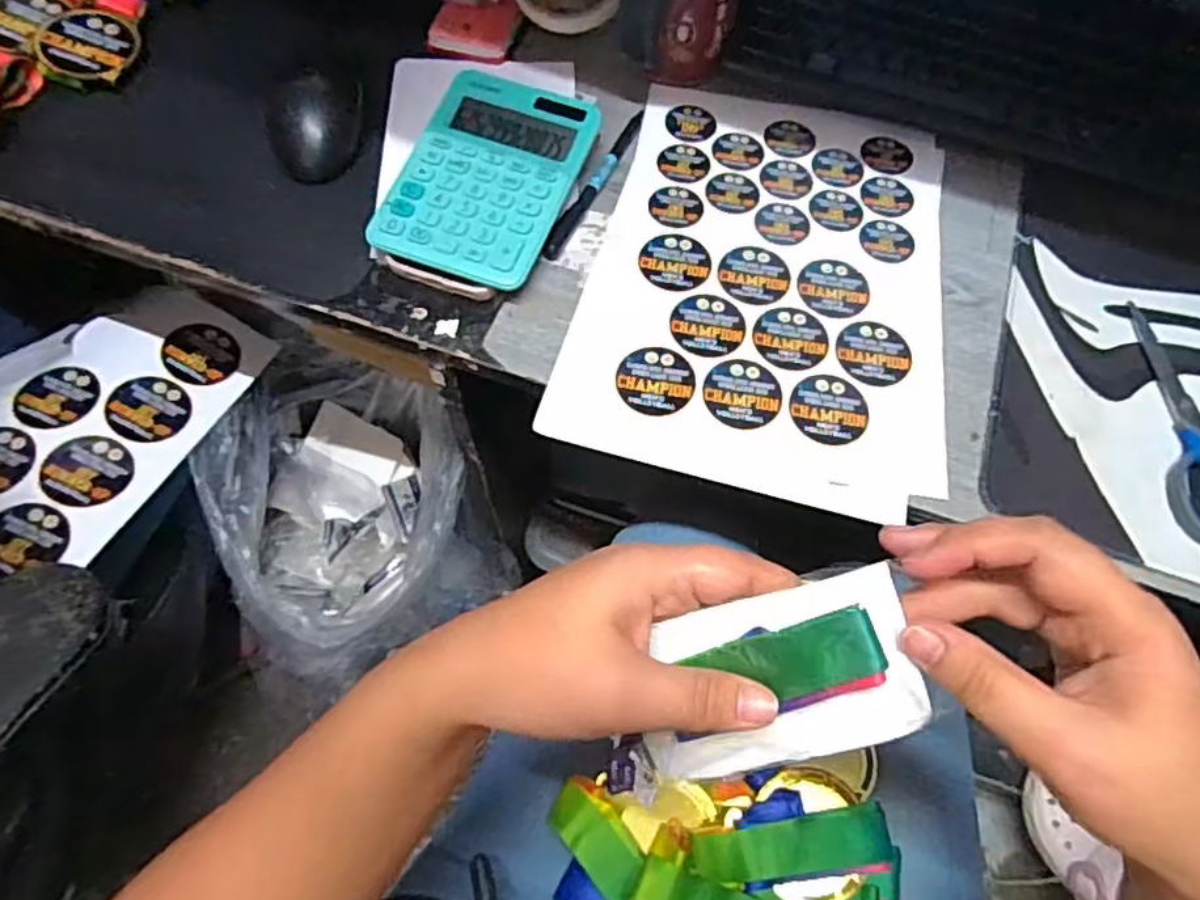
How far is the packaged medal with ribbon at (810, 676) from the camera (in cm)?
28.1
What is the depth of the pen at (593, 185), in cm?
50.4
